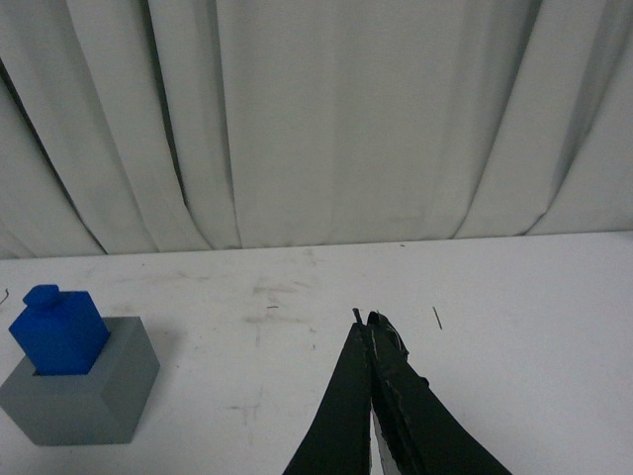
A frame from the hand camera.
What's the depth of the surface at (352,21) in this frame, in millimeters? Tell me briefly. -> About 411 mm.
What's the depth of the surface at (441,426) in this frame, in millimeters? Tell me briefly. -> About 65 mm.
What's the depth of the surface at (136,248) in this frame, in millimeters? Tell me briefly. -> About 608 mm.
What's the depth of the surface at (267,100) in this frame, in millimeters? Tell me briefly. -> About 454 mm.
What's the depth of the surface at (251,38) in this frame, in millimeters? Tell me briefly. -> About 412 mm.
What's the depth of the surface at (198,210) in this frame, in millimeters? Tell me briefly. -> About 550 mm.
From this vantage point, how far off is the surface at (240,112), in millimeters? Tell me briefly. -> 456 mm, roughly.
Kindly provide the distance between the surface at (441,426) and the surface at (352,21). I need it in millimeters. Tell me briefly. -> It's about 434 mm.
